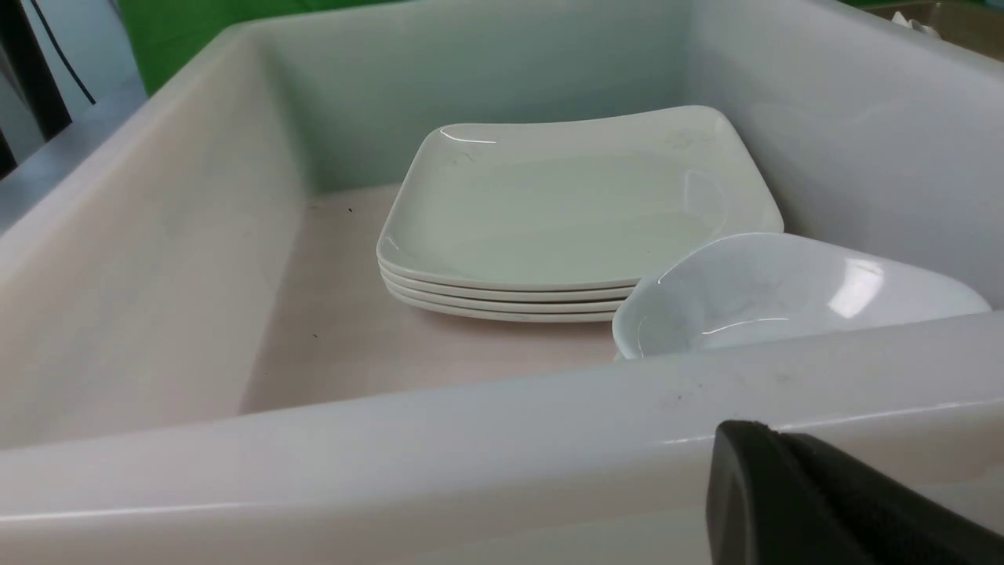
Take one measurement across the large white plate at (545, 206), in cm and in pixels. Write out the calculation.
Real size ≈ 24.1 cm
Edge pixels: (388, 217), (766, 187)
Apparent size = √((766 − 388)² + (217 − 187)²) = 379 px
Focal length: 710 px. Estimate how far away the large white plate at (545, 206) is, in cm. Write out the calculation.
Depth = focal length × real size ÷ apparent size = 710 × 24.1 ÷ 379 = 45.1 cm
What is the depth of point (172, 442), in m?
0.153
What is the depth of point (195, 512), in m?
0.138
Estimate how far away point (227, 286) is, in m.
0.408
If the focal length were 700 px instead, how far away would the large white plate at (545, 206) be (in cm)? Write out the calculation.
Depth = focal length × real size ÷ apparent size = 700 × 24.1 ÷ 379 = 44.5 cm
